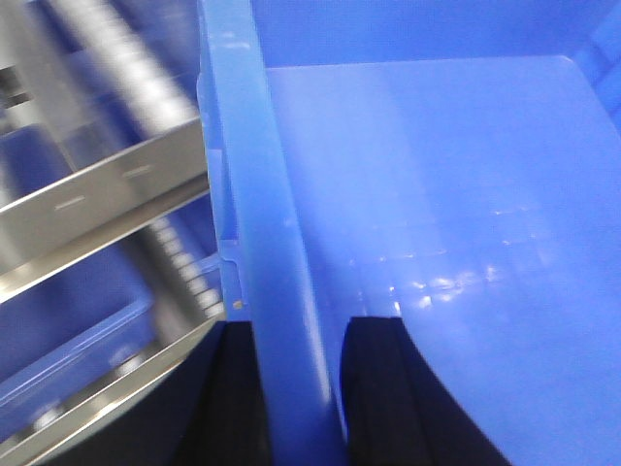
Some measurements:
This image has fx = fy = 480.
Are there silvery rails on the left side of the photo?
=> Yes, silvery rails run across the left side.
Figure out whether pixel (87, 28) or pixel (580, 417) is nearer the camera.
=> pixel (580, 417)
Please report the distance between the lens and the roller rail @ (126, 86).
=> 44.3 centimetres
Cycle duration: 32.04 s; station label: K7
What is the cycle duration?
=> The cycle duration is 32.04 s.
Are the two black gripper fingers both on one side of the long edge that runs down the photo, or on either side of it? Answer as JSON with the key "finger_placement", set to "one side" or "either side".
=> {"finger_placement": "either side"}
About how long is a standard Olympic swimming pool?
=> A standard Olympic swimming pool is 50 metres long.
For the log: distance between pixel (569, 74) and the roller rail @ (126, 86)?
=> 38.4 centimetres
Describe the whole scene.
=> A large, smooth blue bin-like object fills much of the view, with its long edge running down between two black gripper fingers at the bottom. Behind it on the left are blurry silvery rails with pale spots along them, against more blue.
